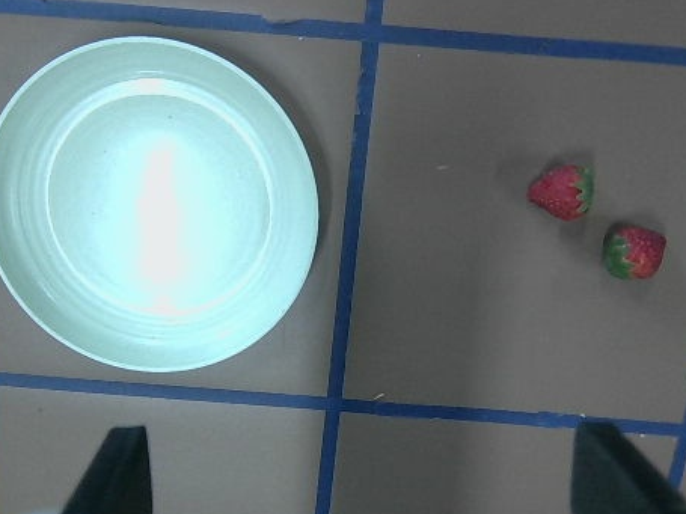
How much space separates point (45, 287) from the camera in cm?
42.7

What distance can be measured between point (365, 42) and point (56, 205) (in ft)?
0.685

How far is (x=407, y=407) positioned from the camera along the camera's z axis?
476mm

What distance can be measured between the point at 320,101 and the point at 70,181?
0.517 feet

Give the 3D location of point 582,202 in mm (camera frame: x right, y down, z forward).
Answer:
(136, -31, 410)

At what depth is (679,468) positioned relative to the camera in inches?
19.50

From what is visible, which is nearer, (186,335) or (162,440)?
(186,335)

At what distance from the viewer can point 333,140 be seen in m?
0.425

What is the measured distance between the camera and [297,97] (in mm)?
418

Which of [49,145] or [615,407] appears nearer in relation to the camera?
[49,145]

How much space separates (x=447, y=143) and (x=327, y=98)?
3.01 inches

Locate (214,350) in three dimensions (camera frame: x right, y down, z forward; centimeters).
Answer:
(-8.0, 5.8, 43.6)

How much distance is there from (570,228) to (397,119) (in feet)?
0.421

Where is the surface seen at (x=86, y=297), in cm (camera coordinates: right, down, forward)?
(-16.1, 2.5, 43.5)

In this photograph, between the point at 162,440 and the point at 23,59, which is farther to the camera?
the point at 162,440

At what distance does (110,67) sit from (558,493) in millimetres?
406

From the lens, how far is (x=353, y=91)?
0.417 metres

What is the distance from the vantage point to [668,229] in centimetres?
44.8

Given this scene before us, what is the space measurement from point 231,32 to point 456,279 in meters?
0.203

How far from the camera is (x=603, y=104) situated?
0.425m

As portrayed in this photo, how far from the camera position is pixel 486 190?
17.20 inches
